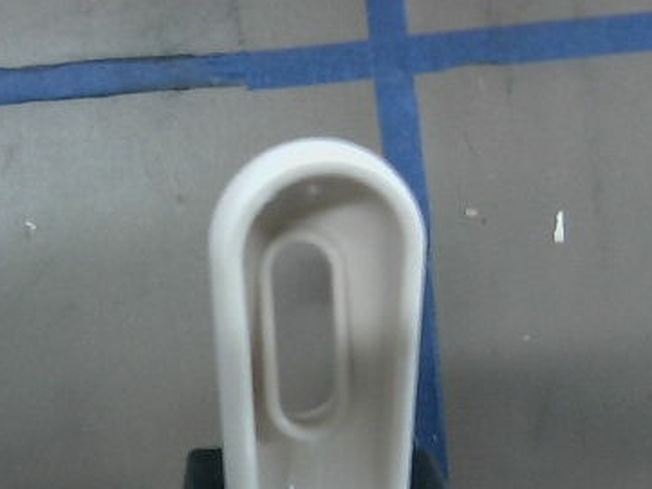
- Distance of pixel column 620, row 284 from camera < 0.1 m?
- No
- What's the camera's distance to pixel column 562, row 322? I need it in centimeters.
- Its depth is about 22.6 cm.
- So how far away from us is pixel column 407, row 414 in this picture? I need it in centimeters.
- I'd estimate 15.5 cm.
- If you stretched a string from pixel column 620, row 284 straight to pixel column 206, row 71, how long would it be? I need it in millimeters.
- Close to 121 mm.
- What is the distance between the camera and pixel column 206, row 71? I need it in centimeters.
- Around 21.7 cm.
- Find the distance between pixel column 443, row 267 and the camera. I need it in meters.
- 0.223 m, roughly.
